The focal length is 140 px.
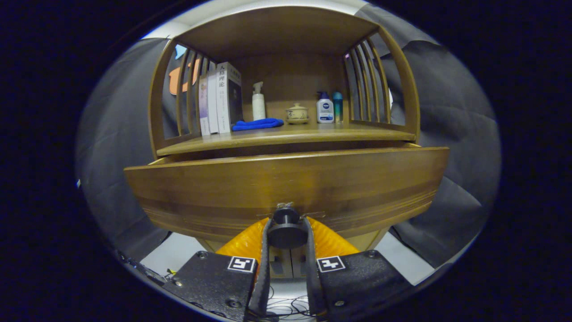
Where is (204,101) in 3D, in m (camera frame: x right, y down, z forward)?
(-0.288, -0.237, 0.376)

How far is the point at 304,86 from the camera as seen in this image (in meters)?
0.564

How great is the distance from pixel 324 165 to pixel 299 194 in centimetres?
4.6

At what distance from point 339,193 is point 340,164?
43 millimetres

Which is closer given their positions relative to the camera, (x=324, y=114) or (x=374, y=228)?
(x=374, y=228)

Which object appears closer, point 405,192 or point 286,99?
point 405,192

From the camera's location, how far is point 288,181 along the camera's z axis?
0.486 ft

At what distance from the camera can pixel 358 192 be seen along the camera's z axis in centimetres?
15.8

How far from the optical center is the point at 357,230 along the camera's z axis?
18.4 centimetres

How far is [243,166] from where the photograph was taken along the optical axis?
0.138 metres

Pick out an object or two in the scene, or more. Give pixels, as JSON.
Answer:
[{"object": "countertop", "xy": [286, 134]}]

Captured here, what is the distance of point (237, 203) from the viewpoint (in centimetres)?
15.6

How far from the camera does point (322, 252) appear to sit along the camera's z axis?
0.268 feet

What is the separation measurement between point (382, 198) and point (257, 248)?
0.573 ft

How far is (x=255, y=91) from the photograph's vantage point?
1.870 feet

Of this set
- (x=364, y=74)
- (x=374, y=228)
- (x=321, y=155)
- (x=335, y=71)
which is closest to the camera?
(x=321, y=155)

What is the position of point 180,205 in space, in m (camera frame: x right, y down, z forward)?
(-0.165, 0.074, 0.159)
